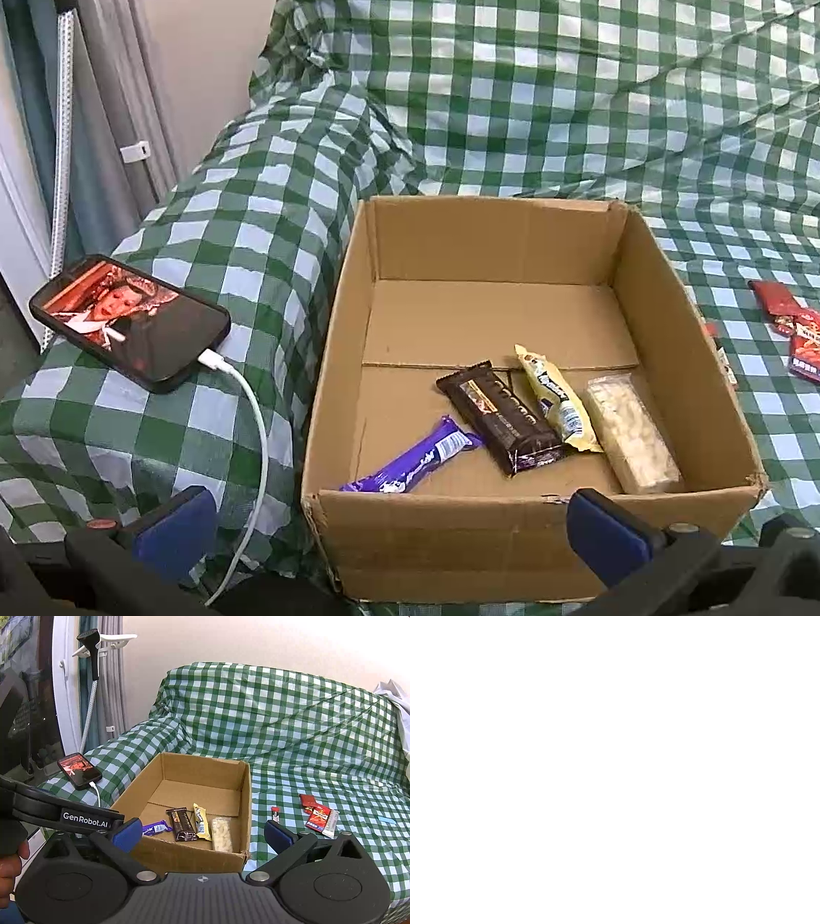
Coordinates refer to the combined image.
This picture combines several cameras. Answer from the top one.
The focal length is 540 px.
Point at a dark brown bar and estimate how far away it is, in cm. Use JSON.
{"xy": [500, 418], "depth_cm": 41.7}
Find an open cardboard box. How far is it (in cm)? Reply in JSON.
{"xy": [649, 282], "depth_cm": 45.5}
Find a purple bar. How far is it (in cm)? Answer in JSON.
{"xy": [410, 457], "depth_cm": 38.5}
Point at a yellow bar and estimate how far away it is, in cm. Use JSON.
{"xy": [557, 405], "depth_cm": 41.4}
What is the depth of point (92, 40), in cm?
60.8
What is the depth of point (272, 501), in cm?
33.4
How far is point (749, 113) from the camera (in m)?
0.621
